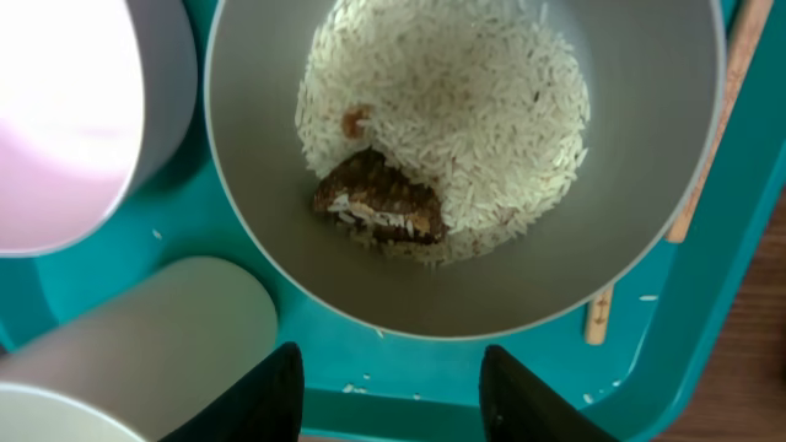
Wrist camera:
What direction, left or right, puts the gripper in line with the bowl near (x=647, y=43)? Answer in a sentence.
The answer is right.
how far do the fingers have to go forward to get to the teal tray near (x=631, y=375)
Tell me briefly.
5.8 centimeters more.
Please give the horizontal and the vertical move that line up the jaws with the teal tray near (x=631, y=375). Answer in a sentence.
Adjust 10.6 centimeters to the right and 6.3 centimeters down.
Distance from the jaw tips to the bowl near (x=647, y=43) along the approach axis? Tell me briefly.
Approx. 3.9 centimeters.
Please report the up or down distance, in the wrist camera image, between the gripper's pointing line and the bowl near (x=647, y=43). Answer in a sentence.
The bowl near (x=647, y=43) is 7.0 centimeters up.
